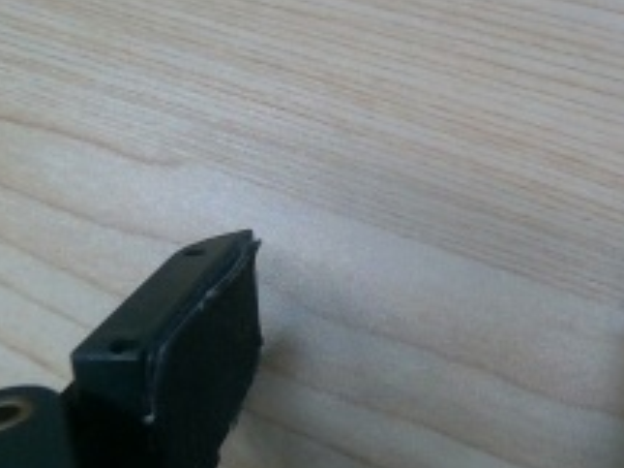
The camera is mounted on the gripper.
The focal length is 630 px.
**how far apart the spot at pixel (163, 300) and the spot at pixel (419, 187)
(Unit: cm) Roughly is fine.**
Looks like 6 centimetres.

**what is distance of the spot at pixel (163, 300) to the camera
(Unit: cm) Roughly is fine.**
That's 7 centimetres.

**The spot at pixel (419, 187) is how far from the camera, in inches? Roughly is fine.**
Its depth is about 5 inches.

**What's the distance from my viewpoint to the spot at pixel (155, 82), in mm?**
It's about 139 millimetres away.

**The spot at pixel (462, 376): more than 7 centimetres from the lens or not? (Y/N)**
Y

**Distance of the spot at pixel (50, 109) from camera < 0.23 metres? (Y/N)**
Y

